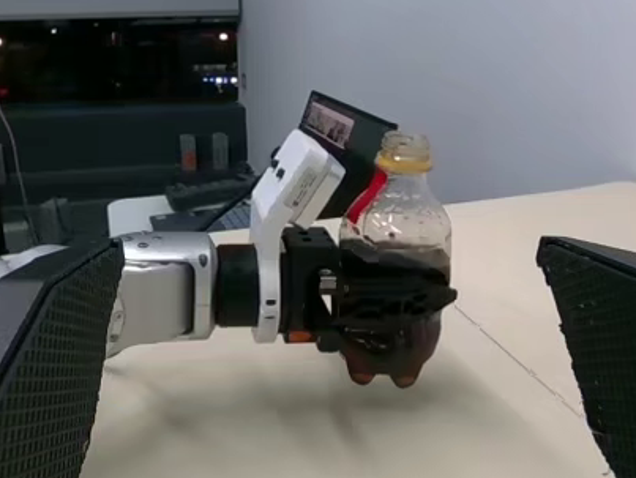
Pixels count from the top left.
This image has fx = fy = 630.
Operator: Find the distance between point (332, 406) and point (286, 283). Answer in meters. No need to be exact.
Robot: 0.09m
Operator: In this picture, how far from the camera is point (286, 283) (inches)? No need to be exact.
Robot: 13in
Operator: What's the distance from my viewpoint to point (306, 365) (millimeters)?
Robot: 422mm
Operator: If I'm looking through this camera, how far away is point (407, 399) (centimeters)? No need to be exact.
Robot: 39cm
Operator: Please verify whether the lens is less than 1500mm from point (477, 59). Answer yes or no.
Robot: Yes
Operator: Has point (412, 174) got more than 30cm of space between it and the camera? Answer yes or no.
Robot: Yes
